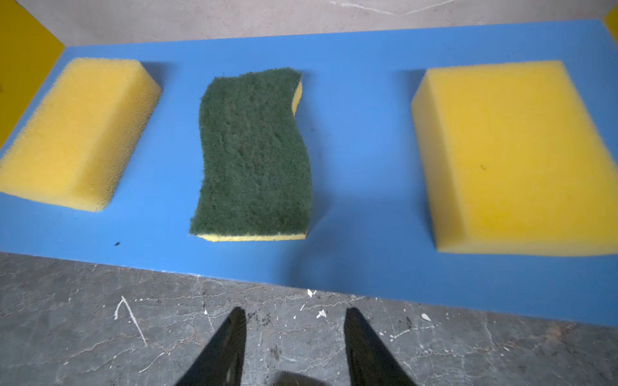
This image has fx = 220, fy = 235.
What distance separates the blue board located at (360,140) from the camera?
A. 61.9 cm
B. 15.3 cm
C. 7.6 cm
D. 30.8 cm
B

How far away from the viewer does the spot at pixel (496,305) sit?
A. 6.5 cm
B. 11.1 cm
B

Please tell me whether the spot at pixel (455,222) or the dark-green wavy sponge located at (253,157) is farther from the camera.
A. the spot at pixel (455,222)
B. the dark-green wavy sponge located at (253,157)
B

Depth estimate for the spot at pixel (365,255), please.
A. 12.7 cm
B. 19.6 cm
A

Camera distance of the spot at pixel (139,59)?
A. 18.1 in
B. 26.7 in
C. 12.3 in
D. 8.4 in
D

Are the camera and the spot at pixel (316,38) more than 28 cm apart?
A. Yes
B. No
B

